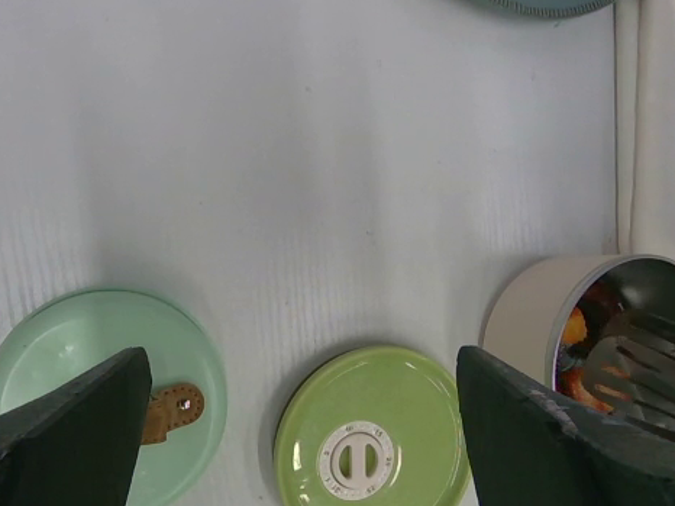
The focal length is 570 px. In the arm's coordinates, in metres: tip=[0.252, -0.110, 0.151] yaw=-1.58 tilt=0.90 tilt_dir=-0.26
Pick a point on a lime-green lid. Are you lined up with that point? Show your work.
Lime-green lid: at (368, 448)
Where the gripper would land if lowered straight down: (221, 319)
Offset right in the picture ≈ 0.076 m
Offset up in the picture ≈ -0.070 m
Picture right, in the arm's axes = (cos(yaw), sin(yaw)) = (cos(-1.58), sin(-1.58)) = (-0.009, -1.000)
Picture up, in the arm's axes = (-sin(yaw), cos(yaw)) = (1.000, -0.009)
Move = offset right · picture right + offset up · picture up = 0.076 · (-0.009, -1.000) + (-0.070) · (1.000, -0.009) = (-0.071, -0.075) m
Target = tip + move = (0.252, -0.110) + (-0.071, -0.075) = (0.181, -0.185) m
Distance to move = √((-0.071)² + (-0.075)²) = 0.103 m
Lined up (within 0.02 m)? 0.103 ≥ 0.02, so no
